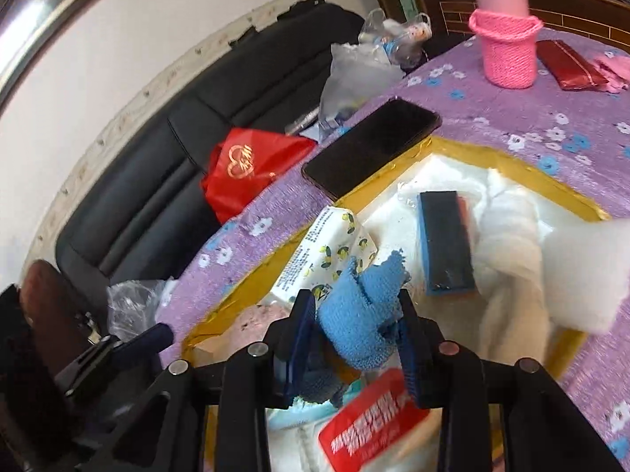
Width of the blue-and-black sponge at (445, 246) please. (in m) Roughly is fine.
roughly 0.03 m
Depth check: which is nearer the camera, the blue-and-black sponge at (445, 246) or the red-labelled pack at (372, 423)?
The nearer one is the red-labelled pack.
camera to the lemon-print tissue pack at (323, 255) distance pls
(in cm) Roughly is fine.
Estimated at 17 cm.
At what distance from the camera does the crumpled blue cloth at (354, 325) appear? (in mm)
Approximately 101 mm.
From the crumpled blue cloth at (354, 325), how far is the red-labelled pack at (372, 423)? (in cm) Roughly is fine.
approx 6 cm
